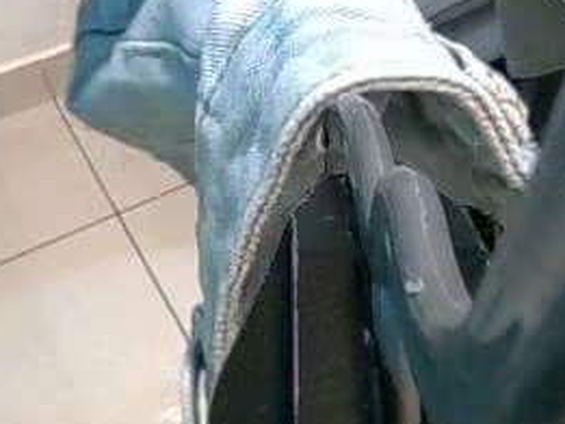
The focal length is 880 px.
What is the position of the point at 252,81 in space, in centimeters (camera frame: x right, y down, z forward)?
(-0.4, -1.9, 12.3)

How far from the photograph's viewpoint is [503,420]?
0.219ft

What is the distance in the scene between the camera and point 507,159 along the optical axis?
0.10 metres

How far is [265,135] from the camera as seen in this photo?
10.9cm

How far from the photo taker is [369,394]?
7.3 centimetres

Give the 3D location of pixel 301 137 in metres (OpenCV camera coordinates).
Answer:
(0.002, -0.009, 0.100)

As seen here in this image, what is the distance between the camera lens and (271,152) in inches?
4.10

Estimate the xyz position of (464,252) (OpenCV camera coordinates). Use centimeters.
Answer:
(1.7, 0.3, 8.0)

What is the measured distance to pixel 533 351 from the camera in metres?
0.07

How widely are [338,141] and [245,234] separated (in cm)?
1.7

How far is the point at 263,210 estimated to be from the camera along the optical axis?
0.338 ft

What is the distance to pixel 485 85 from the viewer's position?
0.10 m

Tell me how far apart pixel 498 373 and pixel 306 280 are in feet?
0.06

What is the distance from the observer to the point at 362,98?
0.10m

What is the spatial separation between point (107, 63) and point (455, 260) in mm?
179
